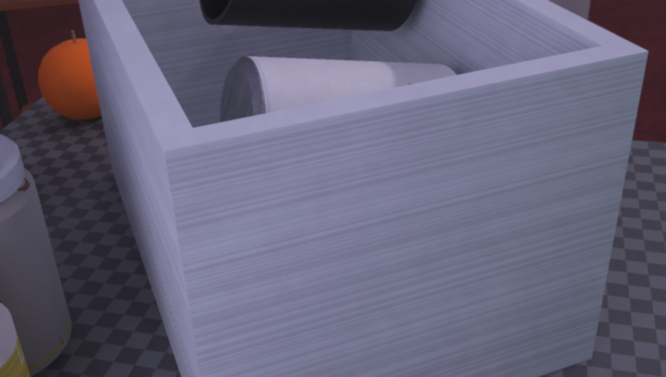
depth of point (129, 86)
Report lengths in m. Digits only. 0.334
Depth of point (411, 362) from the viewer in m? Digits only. 0.371
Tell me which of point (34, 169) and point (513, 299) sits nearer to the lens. point (513, 299)
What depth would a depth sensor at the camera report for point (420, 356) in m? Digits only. 0.371
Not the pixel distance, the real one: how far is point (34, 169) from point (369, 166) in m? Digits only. 0.384
